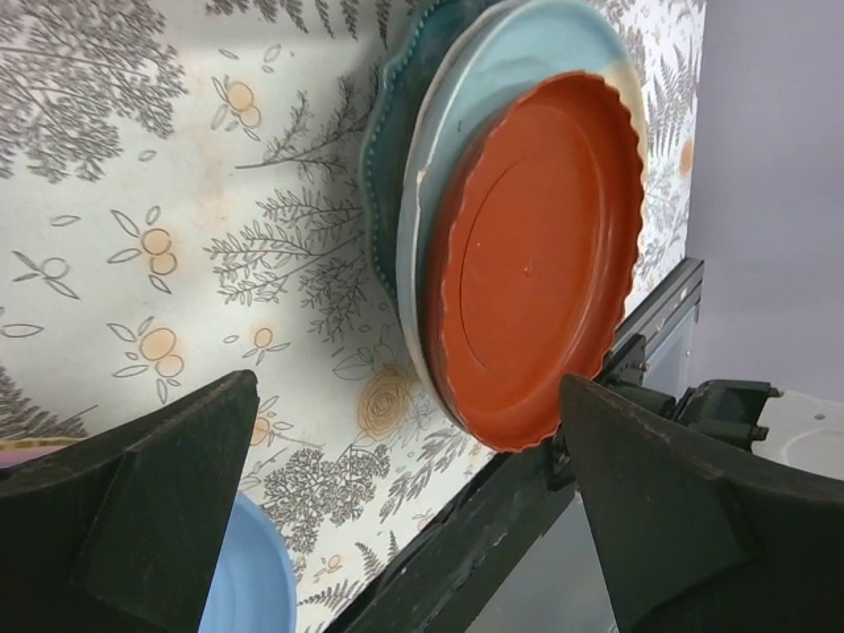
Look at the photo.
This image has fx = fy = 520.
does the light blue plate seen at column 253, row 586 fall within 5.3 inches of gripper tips yes
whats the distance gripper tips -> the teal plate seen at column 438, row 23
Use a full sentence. The teal plate seen at column 438, row 23 is located 6.2 inches from the end effector's fingertips.
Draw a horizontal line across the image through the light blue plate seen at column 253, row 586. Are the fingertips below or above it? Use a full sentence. The fingertips appear above the light blue plate seen at column 253, row 586 in the image.
